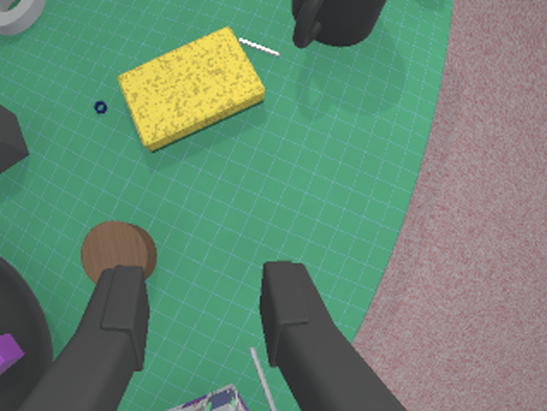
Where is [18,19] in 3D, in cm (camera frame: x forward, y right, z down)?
(26.3, -23.6, -16.8)

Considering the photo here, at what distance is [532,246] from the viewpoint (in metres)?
1.083

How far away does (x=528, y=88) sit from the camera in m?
1.145

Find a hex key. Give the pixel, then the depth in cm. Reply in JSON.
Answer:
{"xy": [269, 394], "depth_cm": 26.0}

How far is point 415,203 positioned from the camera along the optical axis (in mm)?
1072

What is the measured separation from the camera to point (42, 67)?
0.278 meters

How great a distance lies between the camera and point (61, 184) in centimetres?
26.9

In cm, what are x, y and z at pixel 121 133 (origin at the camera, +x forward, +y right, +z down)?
(27.7, -11.9, -5.5)

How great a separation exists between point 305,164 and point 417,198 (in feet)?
2.908

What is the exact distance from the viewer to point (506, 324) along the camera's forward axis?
1051 millimetres

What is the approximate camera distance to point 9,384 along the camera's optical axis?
0.242 meters

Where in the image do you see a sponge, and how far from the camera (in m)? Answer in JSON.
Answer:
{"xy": [191, 90], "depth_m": 0.259}

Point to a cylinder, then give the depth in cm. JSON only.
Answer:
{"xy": [117, 248], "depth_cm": 23.9}

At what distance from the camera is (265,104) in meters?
0.286
